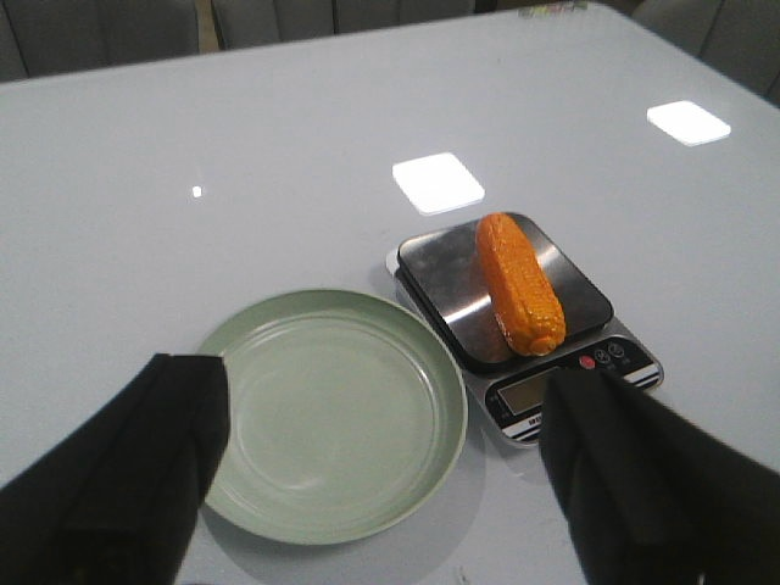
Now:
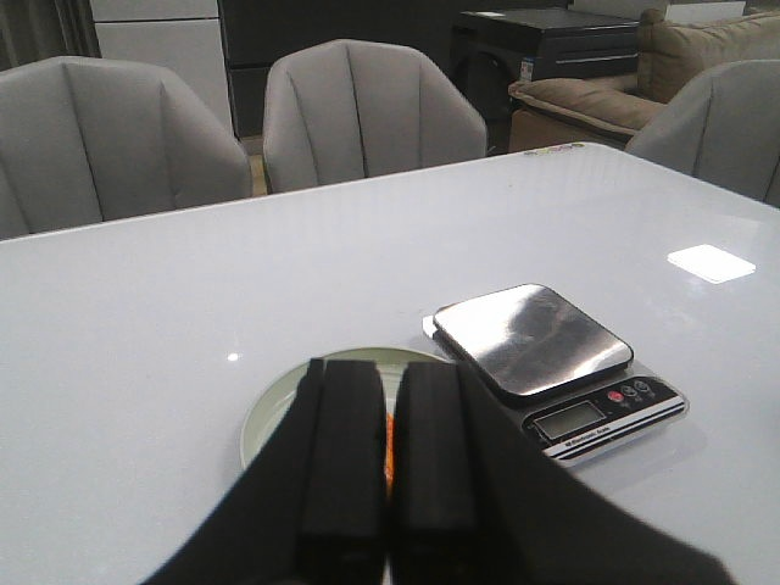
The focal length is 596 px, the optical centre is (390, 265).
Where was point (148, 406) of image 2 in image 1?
[70, 344]
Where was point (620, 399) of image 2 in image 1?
[592, 366]
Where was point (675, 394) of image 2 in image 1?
[651, 361]
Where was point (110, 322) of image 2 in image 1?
[25, 226]
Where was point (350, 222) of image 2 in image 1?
[311, 100]
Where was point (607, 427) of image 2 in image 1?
hidden
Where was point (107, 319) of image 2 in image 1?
[22, 223]
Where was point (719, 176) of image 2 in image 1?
[728, 56]
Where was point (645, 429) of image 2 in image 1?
hidden
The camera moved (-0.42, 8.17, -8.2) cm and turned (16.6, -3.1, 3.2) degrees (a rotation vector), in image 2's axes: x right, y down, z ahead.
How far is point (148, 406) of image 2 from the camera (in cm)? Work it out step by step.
In image 1: (70, 344)
Lens distortion: small
Corrected for the turn = (70, 344) rotated by (-16.6, 3.1, -3.2) degrees = (94, 546)
Parallax in y = 546 - 406 = 140 px
Pixels from centre = 546 - 265 = 281 px
Depth = (focal length * move down - pixels from centre * move ahead) / parallax = (596 * 8.17 - 281 * (-8.2)) / 140 = (4869.32 - (-2304.2)) / 140 = 7173.52 / 140 = 51.2 cm
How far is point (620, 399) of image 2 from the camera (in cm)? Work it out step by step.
In image 1: (592, 366)
Lens distortion: small
Corrected for the turn = (592, 366) rotated by (-16.6, 3.1, -3.2) degrees = (662, 549)
Parallax in y = 549 - 399 = 150 px
Pixels from centre = 549 - 265 = 284 px
Depth = (focal length * move down - pixels from centre * move ahead) / parallax = (596 * 8.17 - 284 * (-8.2)) / 150 = (4869.32 - (-2328.8)) / 150 = 7198.12 / 150 = 48.0 cm
